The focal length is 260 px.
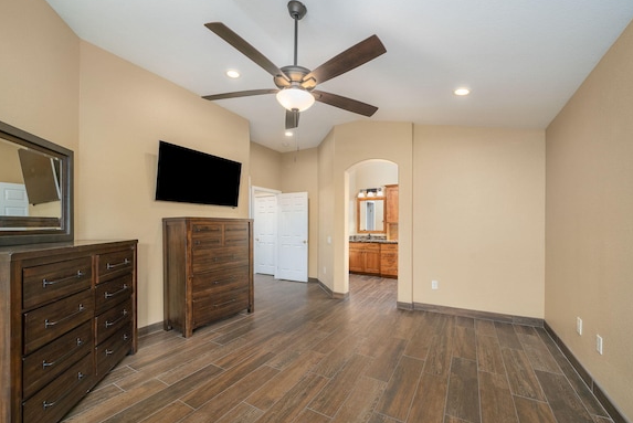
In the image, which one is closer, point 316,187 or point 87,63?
point 87,63

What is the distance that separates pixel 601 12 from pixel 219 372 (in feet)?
12.5

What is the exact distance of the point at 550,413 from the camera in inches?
68.9

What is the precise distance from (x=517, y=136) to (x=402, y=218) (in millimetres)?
1867

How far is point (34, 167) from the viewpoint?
6.99 feet

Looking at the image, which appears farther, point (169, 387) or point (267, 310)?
point (267, 310)

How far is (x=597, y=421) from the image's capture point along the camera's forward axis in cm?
167

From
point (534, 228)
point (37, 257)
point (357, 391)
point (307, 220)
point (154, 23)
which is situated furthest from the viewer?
point (307, 220)

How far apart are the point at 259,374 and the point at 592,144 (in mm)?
3464

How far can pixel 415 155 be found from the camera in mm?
4054

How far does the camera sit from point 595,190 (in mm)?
2052

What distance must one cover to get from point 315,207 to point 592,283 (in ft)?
15.0

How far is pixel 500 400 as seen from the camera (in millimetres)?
1898

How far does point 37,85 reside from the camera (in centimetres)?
221

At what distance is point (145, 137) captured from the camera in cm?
319

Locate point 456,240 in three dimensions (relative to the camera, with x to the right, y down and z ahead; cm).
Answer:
(208, 43, 377)

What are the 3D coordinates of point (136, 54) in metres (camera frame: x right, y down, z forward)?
(-1.88, -1.64, 2.88)

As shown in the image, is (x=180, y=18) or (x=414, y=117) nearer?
(x=180, y=18)

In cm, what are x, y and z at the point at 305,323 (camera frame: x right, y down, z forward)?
(-14, 151, 348)

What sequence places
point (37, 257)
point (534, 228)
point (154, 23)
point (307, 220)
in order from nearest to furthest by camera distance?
point (37, 257) → point (154, 23) → point (534, 228) → point (307, 220)

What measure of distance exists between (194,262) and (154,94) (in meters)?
2.06

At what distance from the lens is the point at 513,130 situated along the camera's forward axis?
352cm

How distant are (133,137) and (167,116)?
505mm
